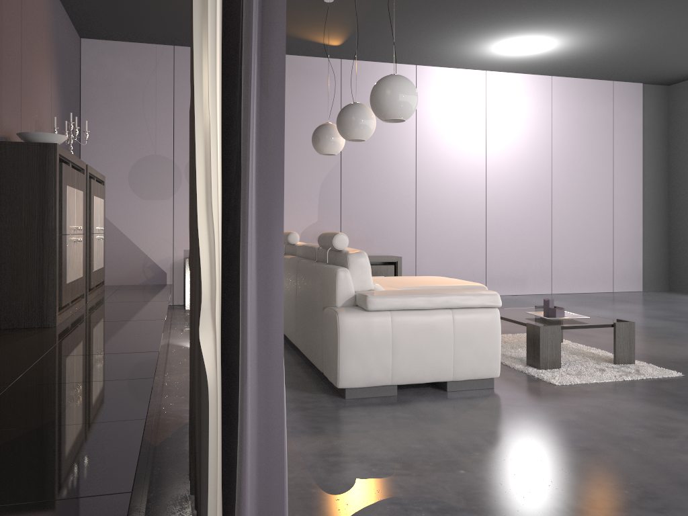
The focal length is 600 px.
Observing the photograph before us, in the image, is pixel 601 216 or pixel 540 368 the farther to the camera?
pixel 601 216

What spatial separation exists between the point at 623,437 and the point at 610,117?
6914 millimetres

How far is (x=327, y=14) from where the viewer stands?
19.3 feet

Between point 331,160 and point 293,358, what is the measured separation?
12.3 ft

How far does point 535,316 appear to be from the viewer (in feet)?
13.7

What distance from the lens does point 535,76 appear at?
8.12 meters

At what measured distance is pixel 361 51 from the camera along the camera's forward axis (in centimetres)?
708

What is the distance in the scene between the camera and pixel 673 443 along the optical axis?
243 cm

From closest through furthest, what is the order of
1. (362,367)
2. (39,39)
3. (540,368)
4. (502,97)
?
(362,367) < (540,368) < (39,39) < (502,97)

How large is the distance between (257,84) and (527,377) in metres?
2.77

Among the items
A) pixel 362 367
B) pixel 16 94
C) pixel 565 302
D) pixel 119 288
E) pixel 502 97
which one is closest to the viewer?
pixel 362 367

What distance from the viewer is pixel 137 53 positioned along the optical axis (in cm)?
677

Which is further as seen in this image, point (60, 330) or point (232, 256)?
point (60, 330)

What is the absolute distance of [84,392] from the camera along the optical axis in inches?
82.0

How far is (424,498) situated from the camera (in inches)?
75.7

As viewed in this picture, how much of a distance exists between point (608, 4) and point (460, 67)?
2.38 meters

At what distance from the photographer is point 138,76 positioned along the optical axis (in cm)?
678

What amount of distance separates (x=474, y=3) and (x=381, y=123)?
224 centimetres

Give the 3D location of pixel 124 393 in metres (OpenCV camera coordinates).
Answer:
(-0.76, 0.57, 2.06)

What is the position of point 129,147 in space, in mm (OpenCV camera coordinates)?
(-2433, -920, 6746)

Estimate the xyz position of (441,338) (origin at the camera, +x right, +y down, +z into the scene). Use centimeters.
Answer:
(52, 58, 316)

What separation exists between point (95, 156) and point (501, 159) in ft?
16.6

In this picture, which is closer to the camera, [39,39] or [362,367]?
[362,367]
